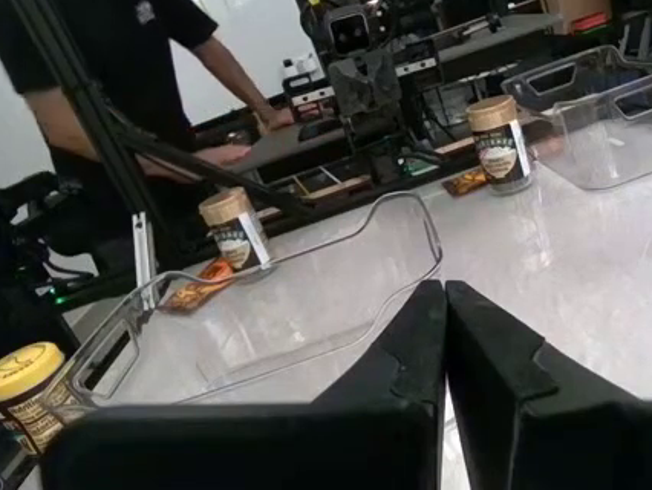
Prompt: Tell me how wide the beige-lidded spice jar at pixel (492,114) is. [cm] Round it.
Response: About 6 cm.

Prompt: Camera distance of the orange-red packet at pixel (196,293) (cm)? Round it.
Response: About 66 cm.

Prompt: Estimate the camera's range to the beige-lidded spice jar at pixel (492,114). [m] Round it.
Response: About 0.59 m.

